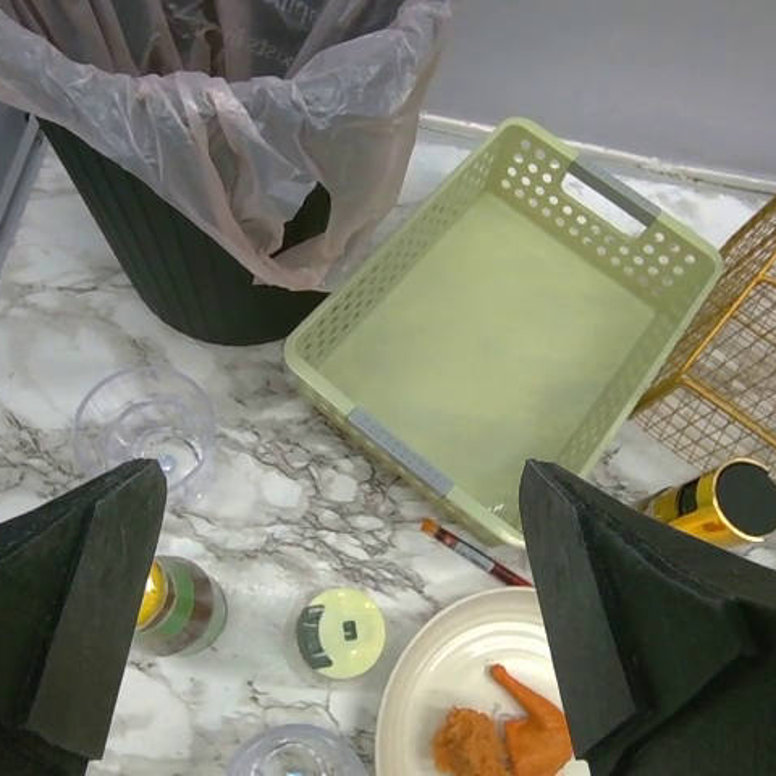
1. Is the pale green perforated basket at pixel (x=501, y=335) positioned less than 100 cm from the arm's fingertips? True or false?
True
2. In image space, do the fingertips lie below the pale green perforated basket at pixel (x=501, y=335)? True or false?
True
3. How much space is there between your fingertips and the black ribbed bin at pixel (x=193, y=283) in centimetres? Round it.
Roughly 29 cm
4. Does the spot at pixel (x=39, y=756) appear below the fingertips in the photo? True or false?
True
